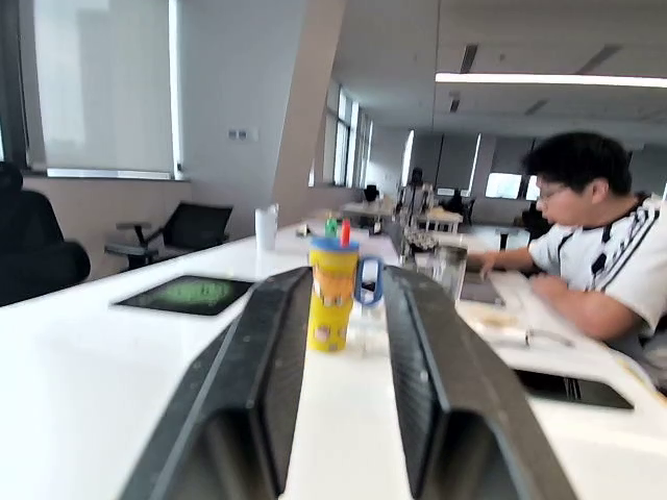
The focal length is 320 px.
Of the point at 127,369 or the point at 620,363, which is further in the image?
the point at 620,363

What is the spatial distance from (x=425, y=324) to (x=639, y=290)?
0.870m

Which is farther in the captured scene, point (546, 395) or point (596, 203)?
point (596, 203)

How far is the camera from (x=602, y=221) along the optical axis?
814 mm

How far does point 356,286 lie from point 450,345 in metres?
0.465

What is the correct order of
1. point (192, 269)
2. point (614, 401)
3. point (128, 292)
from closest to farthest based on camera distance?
point (614, 401)
point (128, 292)
point (192, 269)

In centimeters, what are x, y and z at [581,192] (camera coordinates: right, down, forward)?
(61.6, -18.5, 80.5)

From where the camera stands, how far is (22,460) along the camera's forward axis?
1.007 ft

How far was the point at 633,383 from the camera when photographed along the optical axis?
0.527 m

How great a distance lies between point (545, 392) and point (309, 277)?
1.757 feet

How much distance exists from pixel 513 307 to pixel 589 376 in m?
0.311

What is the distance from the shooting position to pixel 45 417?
366 millimetres

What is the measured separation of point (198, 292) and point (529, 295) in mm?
933

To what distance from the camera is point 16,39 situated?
138.7 cm

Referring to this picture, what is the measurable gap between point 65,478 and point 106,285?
0.580 meters

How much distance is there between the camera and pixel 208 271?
3.087 ft

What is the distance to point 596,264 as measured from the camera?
0.788 meters

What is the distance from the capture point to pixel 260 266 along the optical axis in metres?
1.034

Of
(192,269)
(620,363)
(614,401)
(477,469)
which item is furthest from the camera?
(192,269)

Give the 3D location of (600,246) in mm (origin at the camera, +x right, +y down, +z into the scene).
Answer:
(656, -46, 792)

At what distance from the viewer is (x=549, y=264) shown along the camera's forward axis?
3.350ft

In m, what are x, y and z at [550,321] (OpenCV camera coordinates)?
(0.518, 0.138, 0.775)

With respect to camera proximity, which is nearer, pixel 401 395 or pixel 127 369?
pixel 401 395
